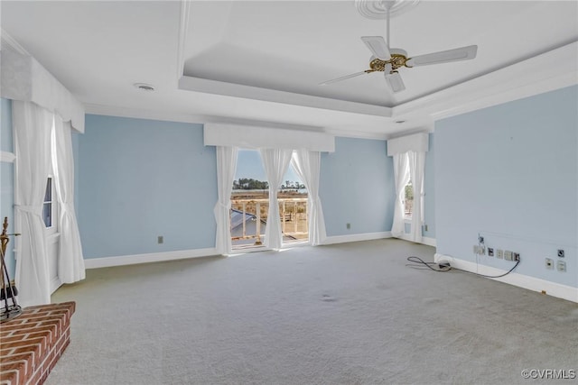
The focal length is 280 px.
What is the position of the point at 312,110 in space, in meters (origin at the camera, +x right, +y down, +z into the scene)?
(0.36, -1.25, 4.26)

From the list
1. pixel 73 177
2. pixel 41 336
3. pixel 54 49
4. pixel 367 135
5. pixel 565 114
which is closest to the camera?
pixel 41 336

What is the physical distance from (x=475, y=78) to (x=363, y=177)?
2896mm

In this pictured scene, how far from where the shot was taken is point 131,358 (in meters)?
1.95

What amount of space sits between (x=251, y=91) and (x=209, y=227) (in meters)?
2.33

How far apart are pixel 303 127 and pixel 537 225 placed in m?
3.72

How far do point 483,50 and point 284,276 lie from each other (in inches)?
135

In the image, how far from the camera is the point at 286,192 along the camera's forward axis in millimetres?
5805

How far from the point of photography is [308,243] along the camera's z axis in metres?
5.47

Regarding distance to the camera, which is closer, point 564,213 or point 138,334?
point 138,334

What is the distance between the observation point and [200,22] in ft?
8.46

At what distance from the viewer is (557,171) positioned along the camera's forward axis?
9.66 ft

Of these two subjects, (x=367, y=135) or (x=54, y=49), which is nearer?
(x=54, y=49)

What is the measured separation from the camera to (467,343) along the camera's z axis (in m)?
2.10

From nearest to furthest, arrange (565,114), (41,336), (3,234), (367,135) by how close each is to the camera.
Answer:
(41,336) < (3,234) < (565,114) < (367,135)

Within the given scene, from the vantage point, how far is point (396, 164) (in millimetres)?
6125

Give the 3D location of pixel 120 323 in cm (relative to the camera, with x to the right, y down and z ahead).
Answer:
(-146, 114, 244)

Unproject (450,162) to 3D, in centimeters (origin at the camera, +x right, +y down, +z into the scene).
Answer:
(234, -43, 407)

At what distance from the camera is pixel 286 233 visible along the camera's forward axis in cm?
610

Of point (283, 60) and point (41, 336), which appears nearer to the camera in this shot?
point (41, 336)

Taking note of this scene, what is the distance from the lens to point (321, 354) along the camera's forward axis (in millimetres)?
1977

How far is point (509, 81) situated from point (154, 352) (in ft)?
14.5

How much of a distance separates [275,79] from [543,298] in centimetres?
390
